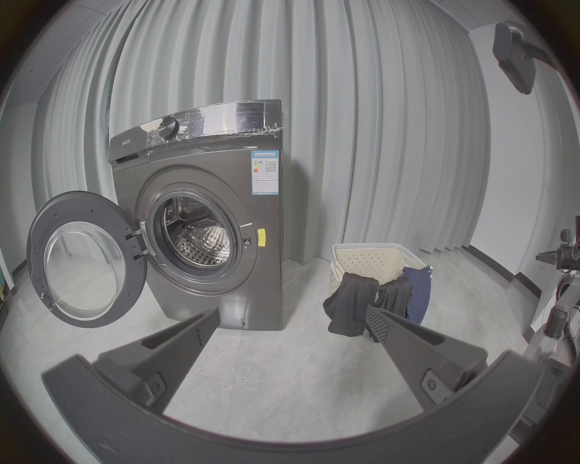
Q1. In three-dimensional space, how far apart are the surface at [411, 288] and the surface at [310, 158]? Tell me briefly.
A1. Close to 0.784 m.

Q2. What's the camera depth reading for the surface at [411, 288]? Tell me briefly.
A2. That's 0.450 m.

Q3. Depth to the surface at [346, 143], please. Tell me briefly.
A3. Its depth is about 0.815 m.

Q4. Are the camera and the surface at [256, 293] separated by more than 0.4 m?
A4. Yes

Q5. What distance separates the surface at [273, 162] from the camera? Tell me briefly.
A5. The depth is 0.360 m.

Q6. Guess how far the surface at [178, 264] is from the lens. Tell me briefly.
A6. About 0.505 m from the camera.

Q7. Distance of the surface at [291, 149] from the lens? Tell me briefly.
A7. I'd say 0.875 m.

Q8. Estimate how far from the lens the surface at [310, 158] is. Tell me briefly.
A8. Roughly 0.830 m from the viewpoint.

